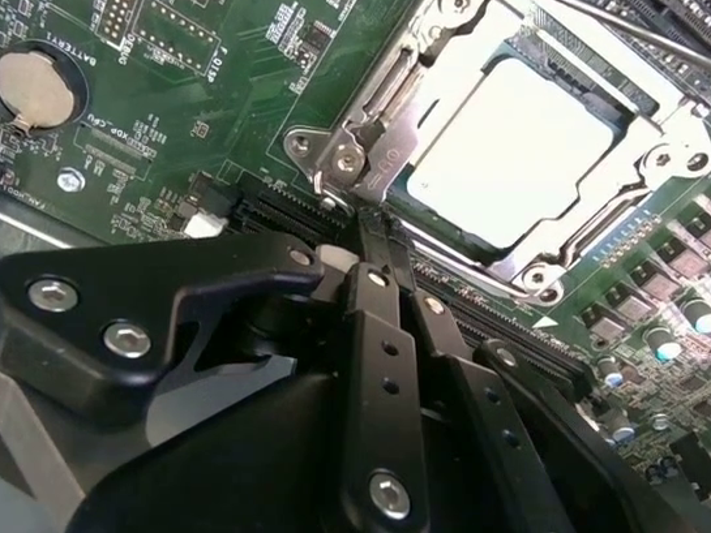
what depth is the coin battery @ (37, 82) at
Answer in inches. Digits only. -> 5.0
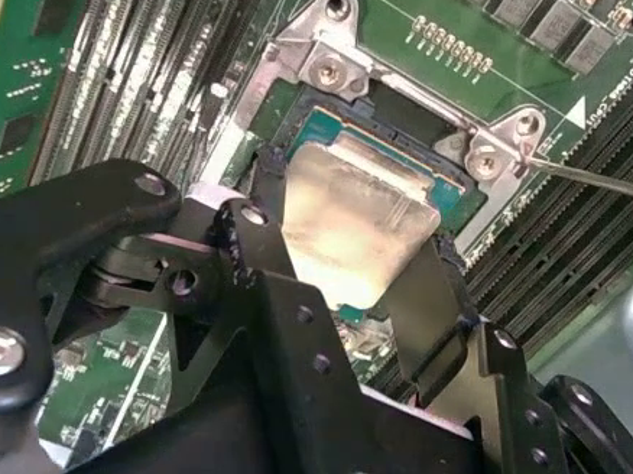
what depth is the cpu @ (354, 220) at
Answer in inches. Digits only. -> 5.8
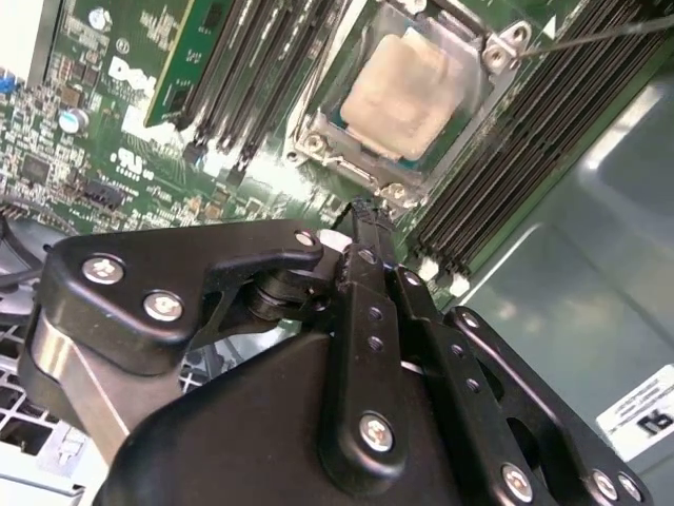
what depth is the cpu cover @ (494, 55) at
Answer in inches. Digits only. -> 6.7
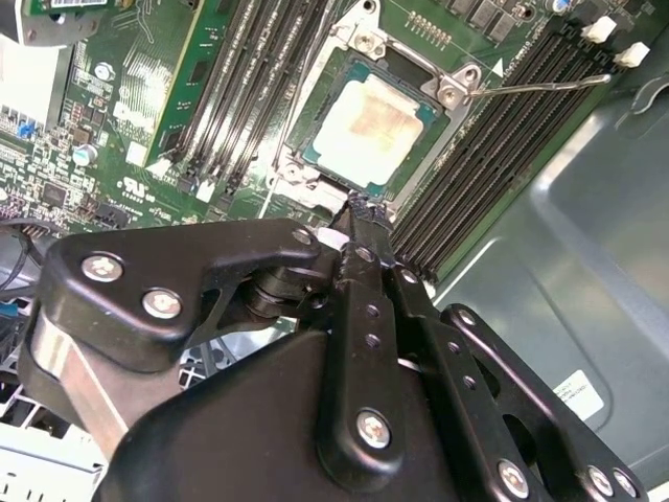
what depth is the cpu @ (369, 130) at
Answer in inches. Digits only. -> 7.8
